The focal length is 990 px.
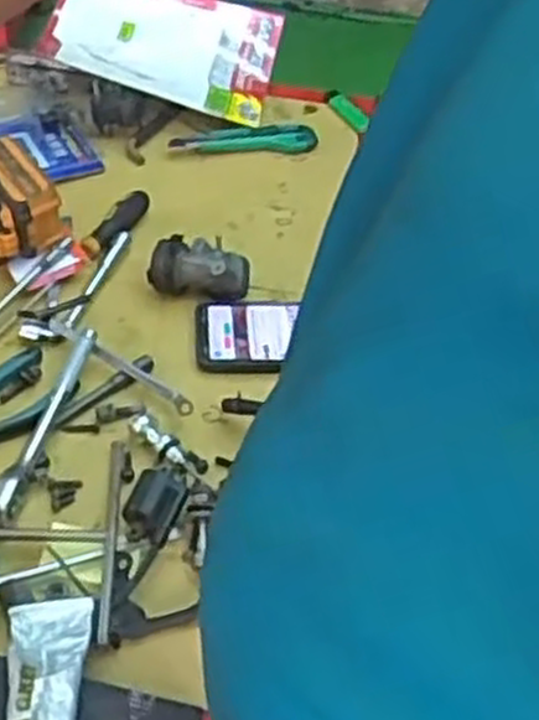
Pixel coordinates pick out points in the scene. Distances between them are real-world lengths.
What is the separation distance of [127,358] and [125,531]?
0.192 m

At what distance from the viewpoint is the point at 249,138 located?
1144mm

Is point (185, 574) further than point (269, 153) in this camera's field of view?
No

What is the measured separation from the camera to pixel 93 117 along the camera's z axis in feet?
3.629

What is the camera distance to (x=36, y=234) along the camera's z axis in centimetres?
94.1

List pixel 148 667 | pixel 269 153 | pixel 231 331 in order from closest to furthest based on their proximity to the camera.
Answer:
pixel 148 667, pixel 231 331, pixel 269 153

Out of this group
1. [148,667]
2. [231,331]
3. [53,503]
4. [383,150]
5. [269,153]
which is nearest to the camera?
[383,150]

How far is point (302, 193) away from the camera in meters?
1.099

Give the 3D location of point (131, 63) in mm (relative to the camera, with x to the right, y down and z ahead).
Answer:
(-161, -349, 1135)

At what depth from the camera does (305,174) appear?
3.690 ft

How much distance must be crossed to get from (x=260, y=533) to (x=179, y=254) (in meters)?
0.595

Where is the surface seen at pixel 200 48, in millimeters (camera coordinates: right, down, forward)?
(-84, -380, 1180)

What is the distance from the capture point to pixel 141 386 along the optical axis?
2.885ft

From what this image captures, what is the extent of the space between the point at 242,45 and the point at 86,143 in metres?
0.231

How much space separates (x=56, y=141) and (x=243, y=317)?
0.345m

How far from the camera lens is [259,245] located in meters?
1.025

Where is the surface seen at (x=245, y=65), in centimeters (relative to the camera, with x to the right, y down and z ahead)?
(-2.8, -35.9, 118.3)

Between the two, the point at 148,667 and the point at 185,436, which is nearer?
the point at 148,667

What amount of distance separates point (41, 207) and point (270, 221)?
0.836 ft

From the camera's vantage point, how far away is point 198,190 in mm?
1089

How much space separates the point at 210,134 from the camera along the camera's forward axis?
1.135m

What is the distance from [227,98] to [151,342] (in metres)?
0.378

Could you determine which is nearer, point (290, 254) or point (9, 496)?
point (9, 496)
